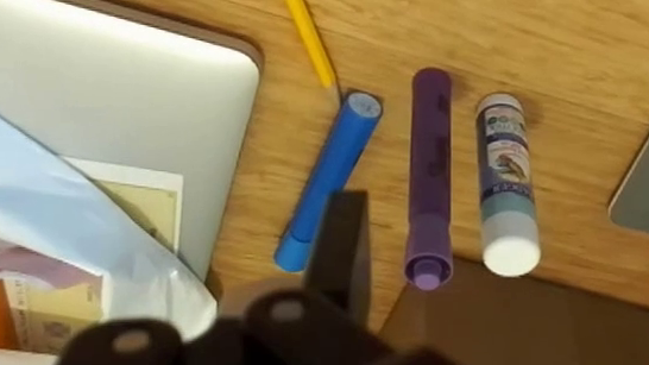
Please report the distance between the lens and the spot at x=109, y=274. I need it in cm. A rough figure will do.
42 centimetres

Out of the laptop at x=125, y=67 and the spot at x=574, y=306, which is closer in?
the laptop at x=125, y=67

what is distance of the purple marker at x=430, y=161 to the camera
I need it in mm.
351 millimetres

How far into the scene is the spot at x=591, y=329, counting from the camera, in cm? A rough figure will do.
47 centimetres

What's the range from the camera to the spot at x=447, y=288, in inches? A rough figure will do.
18 inches

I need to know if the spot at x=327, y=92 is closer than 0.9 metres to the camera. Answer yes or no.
yes

